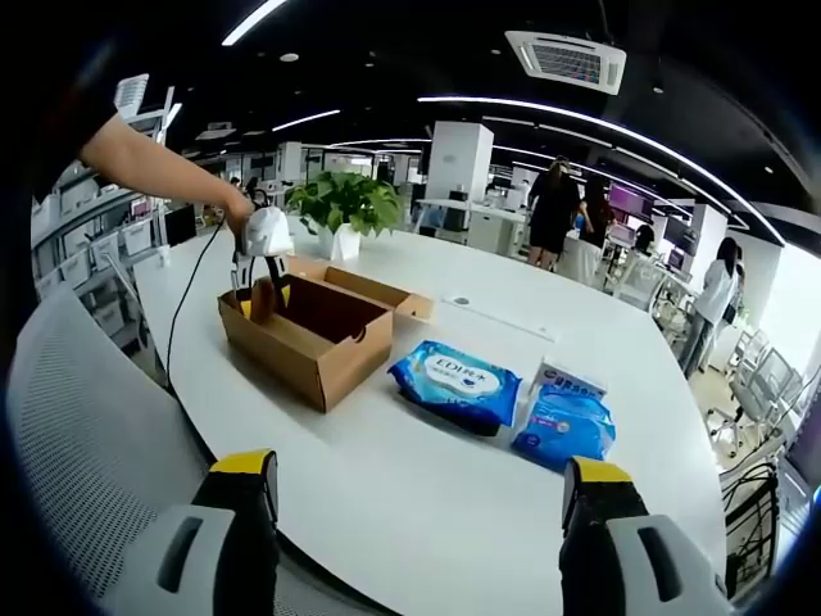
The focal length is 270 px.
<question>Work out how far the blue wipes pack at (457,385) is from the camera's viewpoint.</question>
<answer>approx. 34.5 centimetres</answer>
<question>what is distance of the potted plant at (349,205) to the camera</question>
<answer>approx. 73.7 centimetres</answer>
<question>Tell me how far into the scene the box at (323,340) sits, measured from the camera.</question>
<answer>approx. 46.5 centimetres</answer>
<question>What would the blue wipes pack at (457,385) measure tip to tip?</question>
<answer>approx. 16.8 centimetres</answer>
